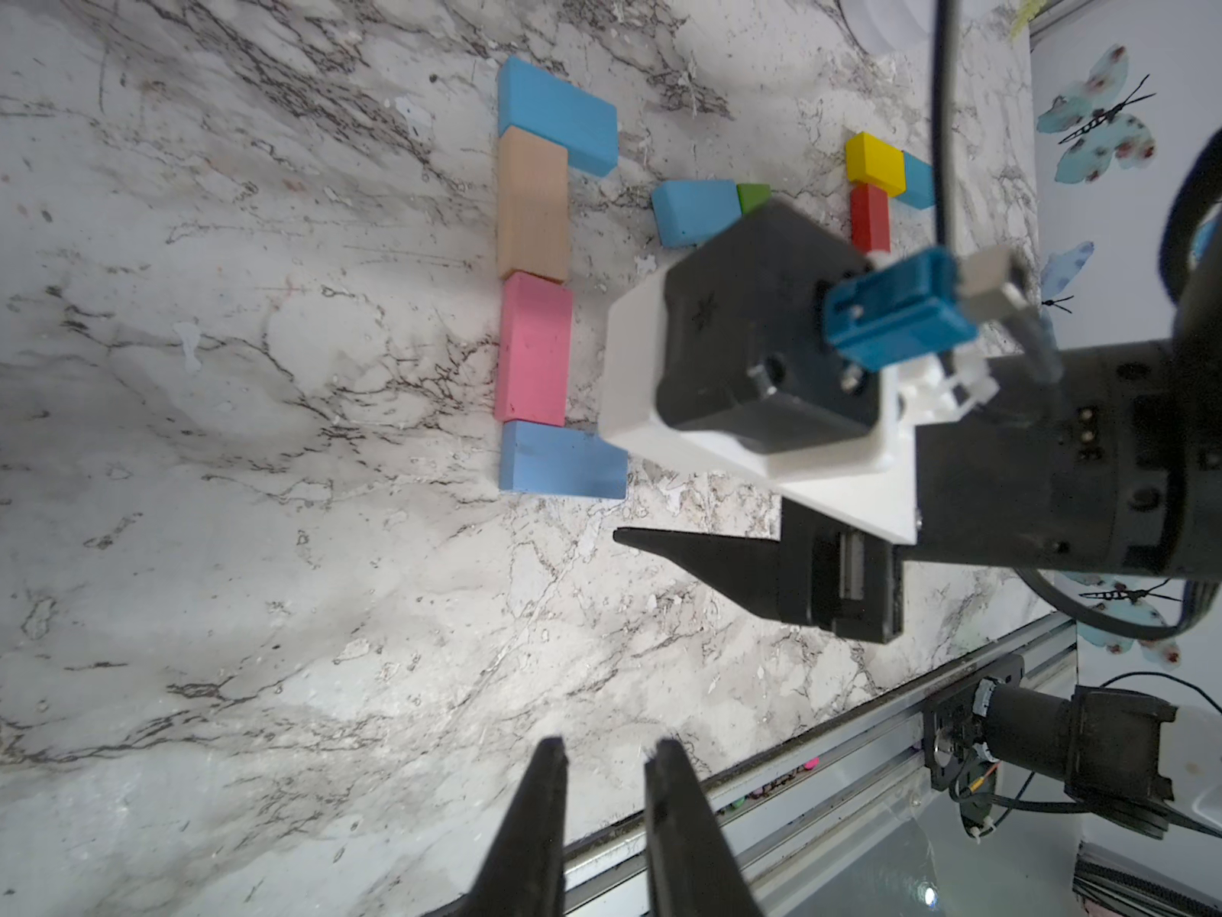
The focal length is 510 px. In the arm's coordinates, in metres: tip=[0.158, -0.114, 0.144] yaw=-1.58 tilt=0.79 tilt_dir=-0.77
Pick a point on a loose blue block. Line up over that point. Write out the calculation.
Loose blue block: at (697, 211)
Going straight down, the gripper lands at: (411, 622)
Gap right in the picture ≈ 0.141 m
Gap up in the picture ≈ 0.194 m
Picture right, in the arm's axes = (cos(yaw), sin(yaw)) = (cos(-1.58), sin(-1.58)) = (-0.009, -1.000)
Picture up, in the arm's axes = (-sin(yaw), cos(yaw)) = (1.000, -0.009)
Move = gap right · picture right + gap up · picture up = 0.141 · (-0.009, -1.000) + 0.194 · (1.000, -0.009) = (0.193, -0.143) m
Target = tip + move = (0.158, -0.114) + (0.193, -0.143) = (0.351, -0.257) m
Distance to move = √(0.193² + (-0.143)²) = 0.240 m
Already lined up (within 0.02 m)? 0.240 ≥ 0.02, so no
